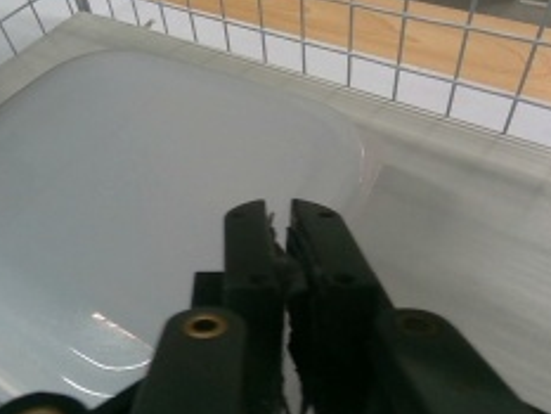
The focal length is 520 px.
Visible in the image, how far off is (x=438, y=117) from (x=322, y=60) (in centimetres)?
8.5

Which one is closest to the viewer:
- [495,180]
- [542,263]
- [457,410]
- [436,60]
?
[457,410]

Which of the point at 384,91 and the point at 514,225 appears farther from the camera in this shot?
the point at 384,91

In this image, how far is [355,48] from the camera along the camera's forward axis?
13.95 inches

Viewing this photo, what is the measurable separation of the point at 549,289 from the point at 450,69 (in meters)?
0.18

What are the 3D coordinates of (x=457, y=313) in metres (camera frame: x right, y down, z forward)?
(0.061, 0.036, 0.179)

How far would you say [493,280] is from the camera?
0.612 ft

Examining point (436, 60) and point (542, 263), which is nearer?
point (542, 263)

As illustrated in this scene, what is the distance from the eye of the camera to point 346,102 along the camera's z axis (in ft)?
0.84

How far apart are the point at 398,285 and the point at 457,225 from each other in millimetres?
37

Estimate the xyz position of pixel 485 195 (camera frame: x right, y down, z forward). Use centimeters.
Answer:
(8.3, -0.5, 21.2)

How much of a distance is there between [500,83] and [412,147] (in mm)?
116

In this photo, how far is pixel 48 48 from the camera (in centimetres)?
32.2

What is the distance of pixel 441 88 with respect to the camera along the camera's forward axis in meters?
0.27

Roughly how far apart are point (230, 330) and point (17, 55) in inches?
12.71

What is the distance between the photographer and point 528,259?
0.19 meters

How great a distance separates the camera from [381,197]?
21.6 centimetres

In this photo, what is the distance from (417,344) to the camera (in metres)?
0.07

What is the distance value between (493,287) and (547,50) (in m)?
0.21

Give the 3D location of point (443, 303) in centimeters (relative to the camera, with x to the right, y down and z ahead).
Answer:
(5.8, 3.4, 18.2)

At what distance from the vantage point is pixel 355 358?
0.07 meters

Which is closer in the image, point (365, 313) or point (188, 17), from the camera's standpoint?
point (365, 313)

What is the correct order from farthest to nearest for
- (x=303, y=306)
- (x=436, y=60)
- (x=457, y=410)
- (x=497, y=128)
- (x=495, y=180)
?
1. (x=436, y=60)
2. (x=497, y=128)
3. (x=495, y=180)
4. (x=303, y=306)
5. (x=457, y=410)
